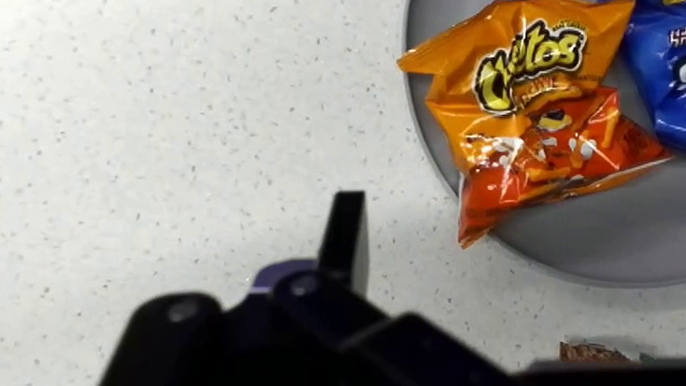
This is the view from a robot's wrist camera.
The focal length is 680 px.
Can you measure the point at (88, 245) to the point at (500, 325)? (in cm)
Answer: 23.5 cm
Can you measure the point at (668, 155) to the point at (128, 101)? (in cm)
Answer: 28.6 cm
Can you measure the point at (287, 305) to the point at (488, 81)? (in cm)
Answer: 24.1 cm
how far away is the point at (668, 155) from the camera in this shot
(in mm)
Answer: 335 mm
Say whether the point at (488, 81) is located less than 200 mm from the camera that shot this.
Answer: No
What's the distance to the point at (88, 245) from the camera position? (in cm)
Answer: 39.6 cm
